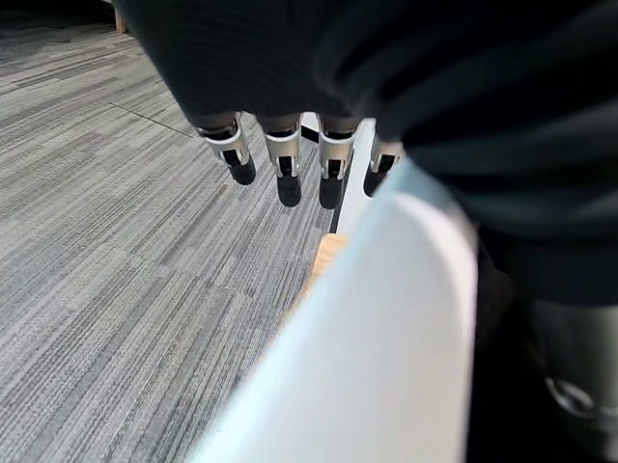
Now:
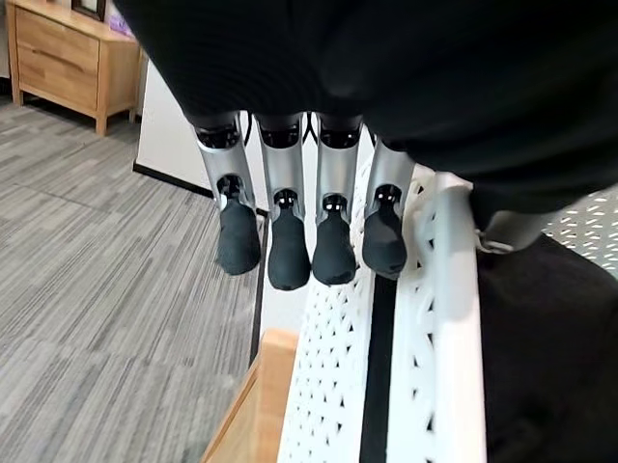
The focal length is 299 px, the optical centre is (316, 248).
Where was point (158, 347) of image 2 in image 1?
[222, 272]
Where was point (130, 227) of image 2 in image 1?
[209, 152]
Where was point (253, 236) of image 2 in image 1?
moved
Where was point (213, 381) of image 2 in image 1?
[273, 315]
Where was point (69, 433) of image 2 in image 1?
[127, 337]
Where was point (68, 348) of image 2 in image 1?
[138, 258]
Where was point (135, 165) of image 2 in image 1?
hidden
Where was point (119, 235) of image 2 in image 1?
[197, 159]
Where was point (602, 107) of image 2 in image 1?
on the gripper
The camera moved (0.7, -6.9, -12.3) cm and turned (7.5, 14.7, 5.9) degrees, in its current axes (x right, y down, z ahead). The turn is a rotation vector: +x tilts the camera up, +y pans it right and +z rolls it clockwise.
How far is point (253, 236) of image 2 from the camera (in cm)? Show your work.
In image 1: it moved, so can't triangulate
Depth by eye ≈ 11.0 cm
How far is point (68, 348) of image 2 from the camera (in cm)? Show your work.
In image 1: (138, 258)
Lens distortion: small
Corrected for the turn = (138, 258) rotated by (-7.5, -14.7, -5.9) degrees = (12, 332)
Parallax in x = 12 − 68 = -56 px
Pixels from centre = 12 − 316 = -304 px
Depth = (focal length × move right − pixels from centre × move ahead) ÷ parallax = (299 × 0.7 − (-304) × (-12.3)) ÷ (-56) = (209.3 − 3739.2) ÷ (-56) = -3529.9 ÷ (-56) = 63.0 cm
